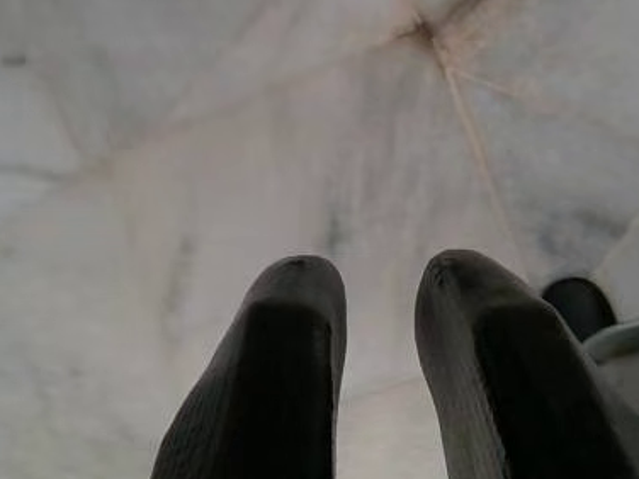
Prompt: I want to know how far the spot at pixel <67, 60> is from the spot at pixel <172, 22>.
(a) 290 mm
(b) 146 mm
Response: b

Prompt: i need the depth for the spot at pixel <191, 233>
(a) 1776 mm
(b) 741 mm
(c) 1147 mm
(d) 2749 mm
Response: b

Prompt: Can you tell how far the spot at pixel <172, 22> is from the camera?
(a) 2522 mm
(b) 412 mm
(c) 1378 mm
(d) 754 mm
Response: d

Prompt: The spot at pixel <174, 75> is how far from the camera?
(a) 351 mm
(b) 750 mm
(c) 1604 mm
(d) 164 mm
Response: b

Prompt: Give me the depth of the spot at pixel <160, 243>.
(a) 1542 mm
(b) 181 mm
(c) 369 mm
(d) 755 mm
Response: d

Prompt: What distance separates the spot at pixel <174, 75> from the spot at pixel <315, 223>?
(a) 229 mm
(b) 145 mm
Response: a

Prompt: How far into the scene is the spot at pixel <67, 60>, counting from the camera?
(a) 1536 mm
(b) 422 mm
(c) 805 mm
(d) 221 mm
Response: c

